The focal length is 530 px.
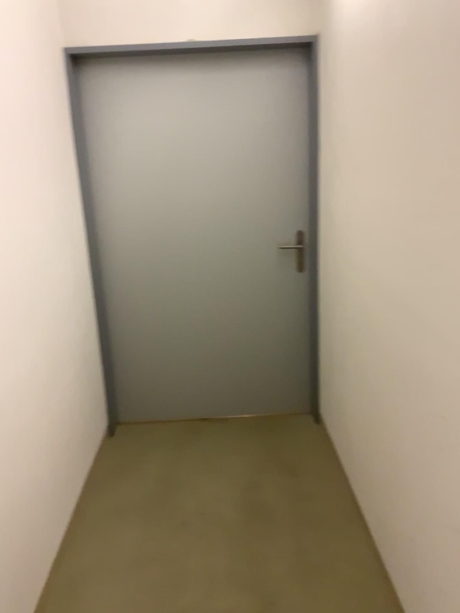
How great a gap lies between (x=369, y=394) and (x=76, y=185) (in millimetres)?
1720

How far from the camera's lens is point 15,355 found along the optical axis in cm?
170

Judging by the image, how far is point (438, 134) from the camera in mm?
1265

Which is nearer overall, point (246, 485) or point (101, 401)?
point (246, 485)

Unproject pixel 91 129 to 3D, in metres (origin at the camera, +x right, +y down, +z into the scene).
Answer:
(-0.71, -0.90, 2.67)

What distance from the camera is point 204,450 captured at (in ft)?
9.13

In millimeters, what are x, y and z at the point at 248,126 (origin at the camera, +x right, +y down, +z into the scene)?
(96, -921, 2689)

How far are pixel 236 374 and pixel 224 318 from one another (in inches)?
13.8

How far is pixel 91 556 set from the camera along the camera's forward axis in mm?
2076

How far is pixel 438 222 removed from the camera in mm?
1310

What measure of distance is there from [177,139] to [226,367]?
4.23 ft

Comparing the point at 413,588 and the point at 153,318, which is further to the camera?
the point at 153,318

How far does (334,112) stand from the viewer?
2304 mm

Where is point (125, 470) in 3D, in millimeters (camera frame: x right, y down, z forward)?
(-516, 813, 2625)

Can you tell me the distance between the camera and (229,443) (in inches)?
112

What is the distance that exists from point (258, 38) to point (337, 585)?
234cm

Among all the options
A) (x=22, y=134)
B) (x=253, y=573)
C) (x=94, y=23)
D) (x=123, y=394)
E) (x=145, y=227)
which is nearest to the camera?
(x=22, y=134)

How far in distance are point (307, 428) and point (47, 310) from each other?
1614 mm

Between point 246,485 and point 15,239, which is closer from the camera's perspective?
point 15,239

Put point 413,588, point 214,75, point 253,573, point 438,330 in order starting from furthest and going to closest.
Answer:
point 214,75
point 253,573
point 413,588
point 438,330

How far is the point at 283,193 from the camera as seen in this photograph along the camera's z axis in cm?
278

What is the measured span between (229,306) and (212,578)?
55.8 inches

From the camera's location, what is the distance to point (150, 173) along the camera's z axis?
2.74m
